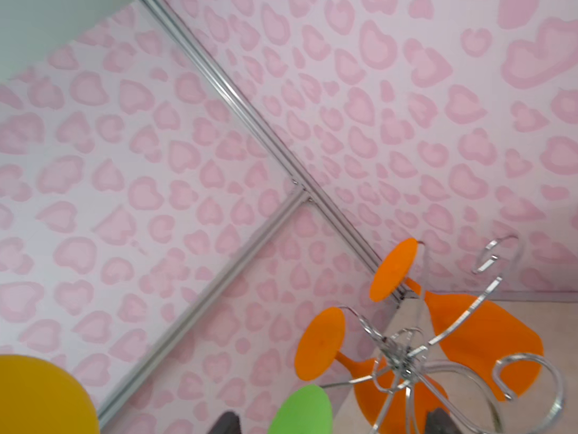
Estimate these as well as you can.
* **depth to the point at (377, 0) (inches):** 20.2
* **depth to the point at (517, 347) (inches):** 13.3
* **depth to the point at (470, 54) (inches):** 18.2
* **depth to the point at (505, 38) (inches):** 16.5
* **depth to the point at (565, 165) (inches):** 18.0
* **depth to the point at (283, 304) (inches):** 35.0
